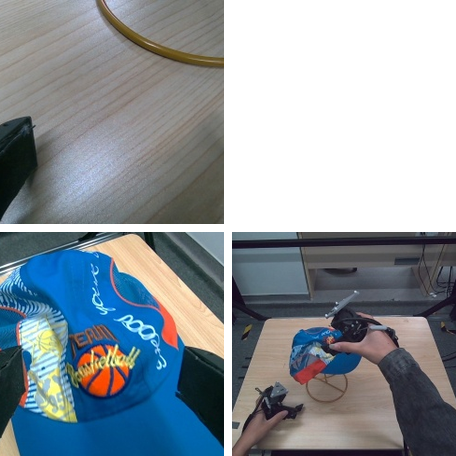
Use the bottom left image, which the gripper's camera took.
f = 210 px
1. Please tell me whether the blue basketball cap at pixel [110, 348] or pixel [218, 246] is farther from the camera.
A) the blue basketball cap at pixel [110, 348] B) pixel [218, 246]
B
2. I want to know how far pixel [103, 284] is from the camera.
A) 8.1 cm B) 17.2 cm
B
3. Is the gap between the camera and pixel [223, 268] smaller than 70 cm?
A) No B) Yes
A
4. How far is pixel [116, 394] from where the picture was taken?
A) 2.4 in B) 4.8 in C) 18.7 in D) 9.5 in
B
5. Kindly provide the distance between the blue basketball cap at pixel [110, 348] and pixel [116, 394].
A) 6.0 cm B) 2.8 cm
B
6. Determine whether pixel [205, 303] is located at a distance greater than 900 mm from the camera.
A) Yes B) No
A
